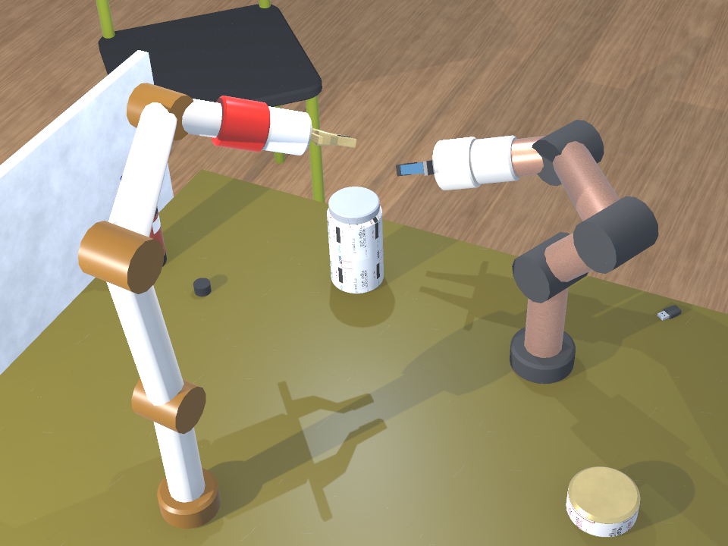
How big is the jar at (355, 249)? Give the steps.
Real size ≈ 15.7 cm
Opposite edges: (353, 186), (357, 292)
Size in the image = √((357 − 353)² + (292 − 186)²) = 106 px
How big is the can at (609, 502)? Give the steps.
Real size ≈ 8.3 cm
Opposite edges: (567, 496), (639, 507)
Size in the image = √((639 − 567)² + (507 − 496)²) = 73 px
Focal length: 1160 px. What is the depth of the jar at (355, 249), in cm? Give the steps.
Depth = focal length × real size ÷ size in the image = 1160 × 15.7 ÷ 106 = 171.8 cm
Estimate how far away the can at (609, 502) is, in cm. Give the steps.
Depth = focal length × real size ÷ size in the image = 1160 × 8.3 ÷ 73 = 131.9 cm
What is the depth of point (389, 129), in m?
3.211
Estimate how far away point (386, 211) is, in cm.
293.3
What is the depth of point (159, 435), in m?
1.320
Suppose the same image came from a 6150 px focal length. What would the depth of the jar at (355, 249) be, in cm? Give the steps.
Depth = focal length × real size ÷ size in the image = 6150 × 15.7 ÷ 106 = 910.9 cm
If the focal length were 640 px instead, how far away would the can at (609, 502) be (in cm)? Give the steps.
Depth = focal length × real size ÷ size in the image = 640 × 8.3 ÷ 73 = 72.8 cm
